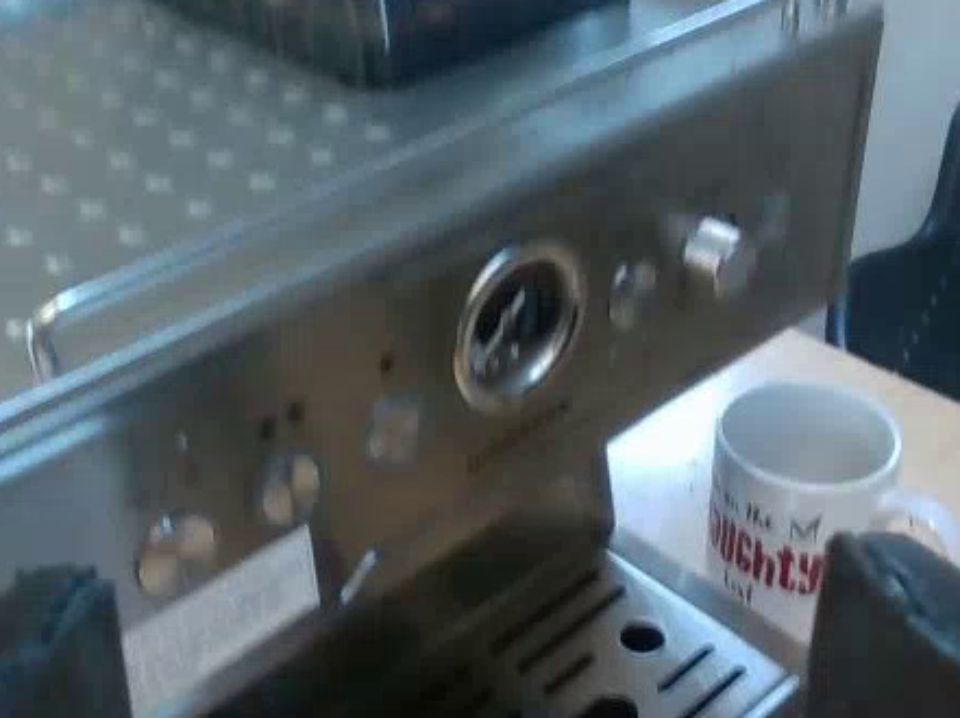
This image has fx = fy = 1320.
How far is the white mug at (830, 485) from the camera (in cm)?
60.6
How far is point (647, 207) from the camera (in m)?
0.350
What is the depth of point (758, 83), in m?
0.362
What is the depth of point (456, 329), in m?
0.317
